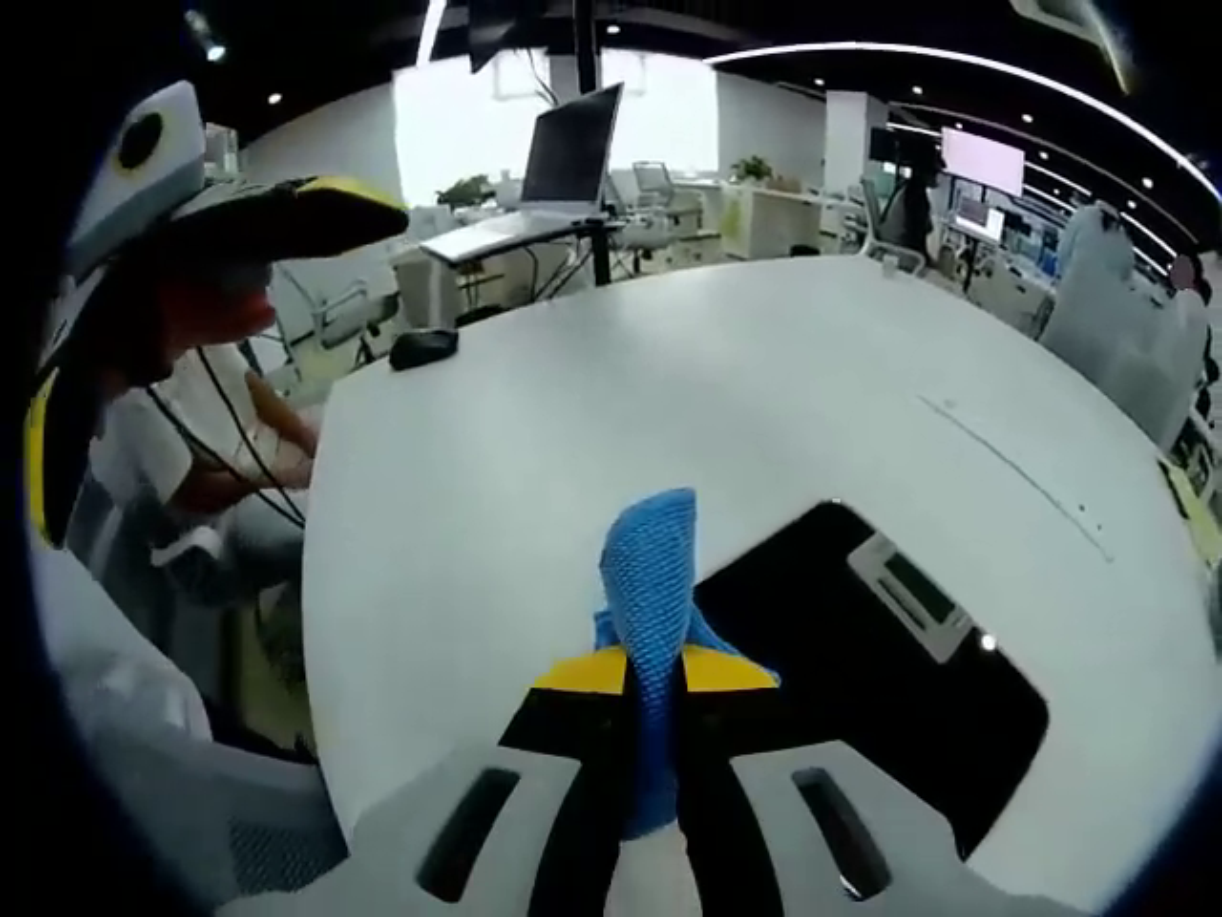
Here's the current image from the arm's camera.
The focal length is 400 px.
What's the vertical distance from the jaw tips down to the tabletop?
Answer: To bring its tips level with the tabletop, the hand must descend 6.8 centimetres.
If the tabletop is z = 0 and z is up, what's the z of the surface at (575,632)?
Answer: The surface at (575,632) is 0.0 centimetres above the tabletop.
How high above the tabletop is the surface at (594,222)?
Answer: Measured up from the tabletop, the surface at (594,222) is at 10.8 centimetres.
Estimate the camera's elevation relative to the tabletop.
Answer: The lens's height over the tabletop is 19.7 centimetres.
